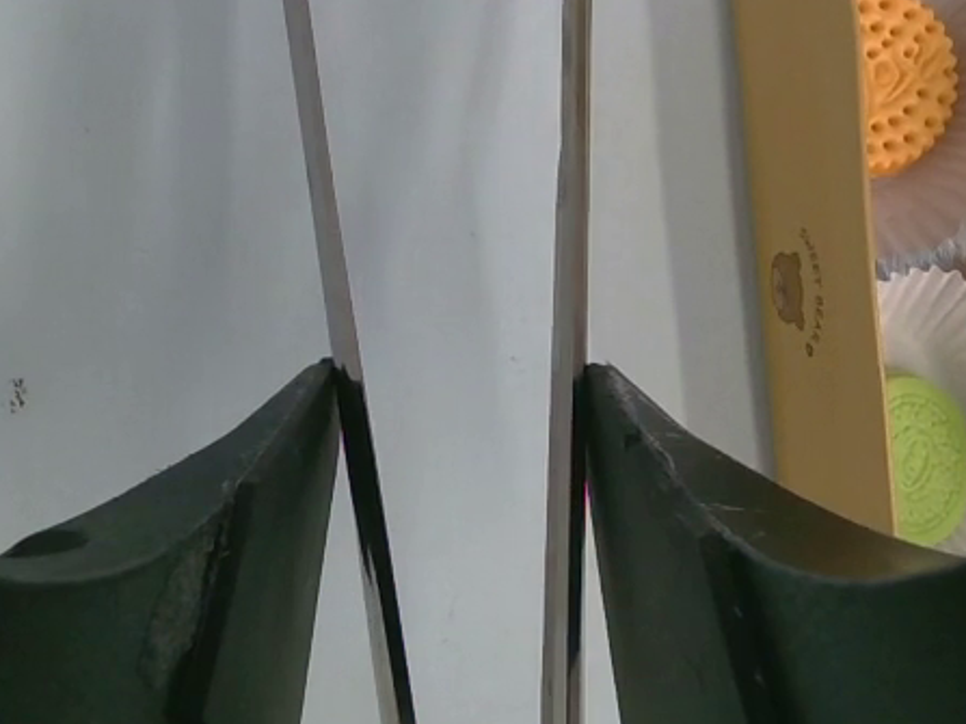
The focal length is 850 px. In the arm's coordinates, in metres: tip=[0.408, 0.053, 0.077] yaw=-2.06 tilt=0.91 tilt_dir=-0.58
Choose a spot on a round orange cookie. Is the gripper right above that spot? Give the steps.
Round orange cookie: at (910, 63)
Spot straight below the gripper: (433, 363)
Offset right in the image ≈ 0.120 m
Offset up in the image ≈ 0.075 m
Image right, in the arm's axes = (cos(yaw), sin(yaw)) = (cos(-2.06), sin(-2.06)) = (-0.470, -0.883)
Image up, in the arm's axes = (-sin(yaw), cos(yaw)) = (0.883, -0.470)
Move = offset right · image right + offset up · image up = 0.120 · (-0.470, -0.883) + 0.075 · (0.883, -0.470) = (0.010, -0.141) m
Target = tip + move = (0.408, 0.053) + (0.010, -0.141) = (0.418, -0.088) m
Length of the move = √(0.010² + (-0.141)²) = 0.141 m
Lined up (within 0.02 m)? 0.141 ≥ 0.02, so no
